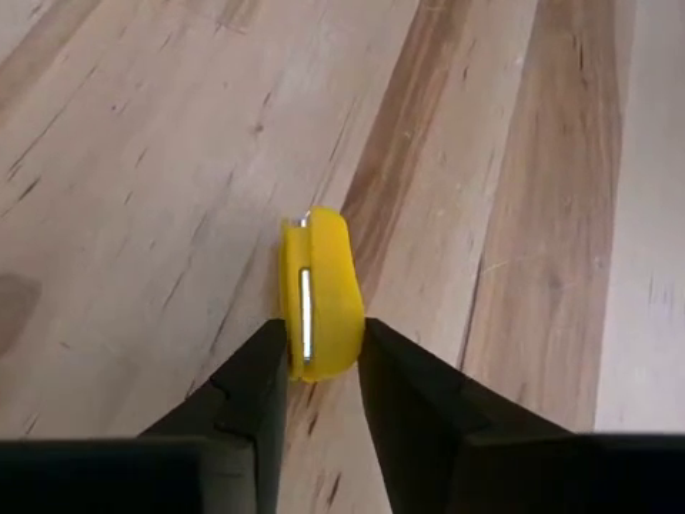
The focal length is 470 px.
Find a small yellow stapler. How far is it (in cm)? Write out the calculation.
Pixel: (316, 313)
Edges: (309, 211), (332, 377)
Size in pixels = √((332 - 309)² + (377 - 211)²) = 168 px
True size ≈ 3.8 cm
Depth = focal length × true size / size in pixels = 470 × 3.8 / 168 = 10.6 cm
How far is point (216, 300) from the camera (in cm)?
11.4
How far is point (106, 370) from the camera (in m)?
0.103
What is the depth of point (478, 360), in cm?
12.5
